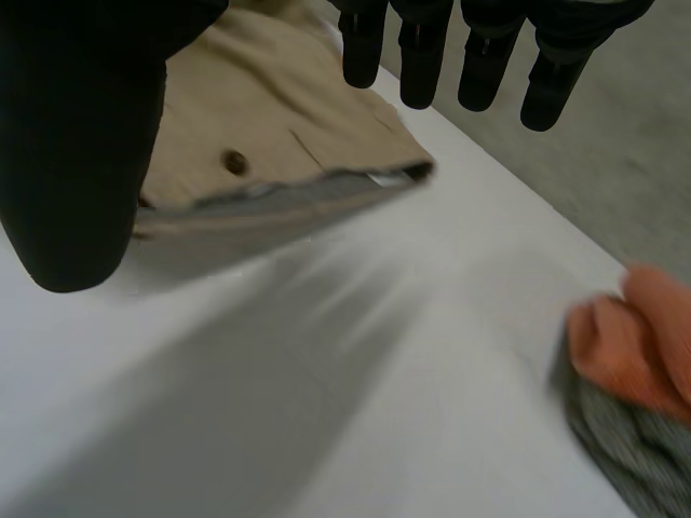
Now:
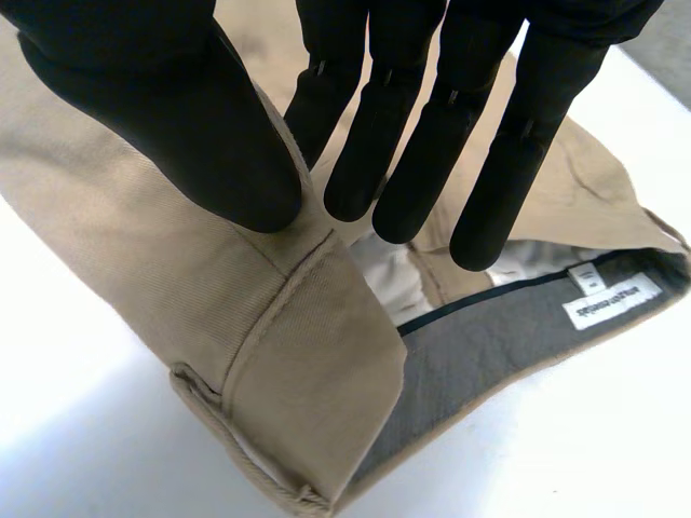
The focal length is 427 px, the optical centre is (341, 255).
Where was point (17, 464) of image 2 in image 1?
out of view
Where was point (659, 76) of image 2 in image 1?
[447, 113]
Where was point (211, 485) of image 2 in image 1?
out of view
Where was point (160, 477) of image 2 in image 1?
out of view
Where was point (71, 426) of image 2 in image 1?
out of view
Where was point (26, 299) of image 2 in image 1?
out of view
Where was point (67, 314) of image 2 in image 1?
out of view
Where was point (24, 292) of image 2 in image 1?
out of view
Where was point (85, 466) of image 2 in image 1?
out of view
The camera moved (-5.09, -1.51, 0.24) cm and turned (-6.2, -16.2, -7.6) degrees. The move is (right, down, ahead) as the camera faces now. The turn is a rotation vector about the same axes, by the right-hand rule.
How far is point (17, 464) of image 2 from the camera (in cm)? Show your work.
Match in image 1: out of view, so can't triangulate
Estimated depth ≈ 13.3 cm
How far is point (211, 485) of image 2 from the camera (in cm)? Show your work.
Match in image 1: out of view, so can't triangulate
Estimated depth ≈ 14.9 cm
